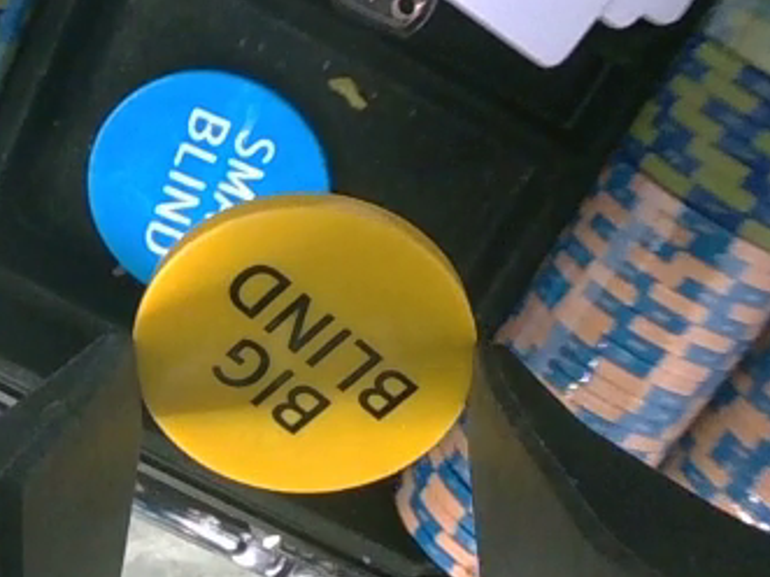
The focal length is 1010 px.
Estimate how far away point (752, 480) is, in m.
0.185
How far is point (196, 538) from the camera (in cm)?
24.0
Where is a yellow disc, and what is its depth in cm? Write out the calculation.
Location: (305, 317)
Endpoints: (136, 344), (473, 344)
Size in pixels = 473 − 136 = 337 px
Actual size ≈ 4.8 cm
Depth = focal length × actual size ÷ size in pixels = 1010 × 4.8 ÷ 337 = 14.4 cm
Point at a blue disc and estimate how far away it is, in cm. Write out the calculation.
Location: (203, 145)
Endpoints: (91, 211), (294, 108)
Size in pixels = √((294 − 91)² + (211 − 108)²) = 228 px
Actual size ≈ 4.8 cm
Depth = focal length × actual size ÷ size in pixels = 1010 × 4.8 ÷ 228 = 21.3 cm
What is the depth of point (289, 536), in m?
0.201
